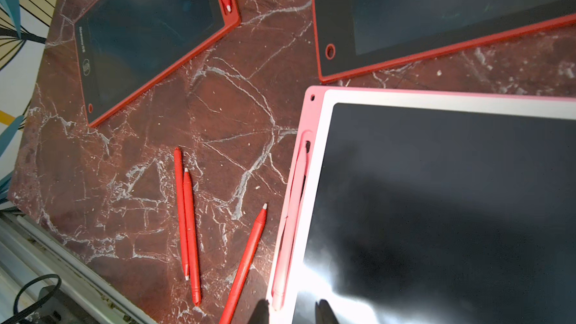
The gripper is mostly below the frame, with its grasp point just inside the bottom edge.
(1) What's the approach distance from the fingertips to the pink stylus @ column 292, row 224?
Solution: 74 mm
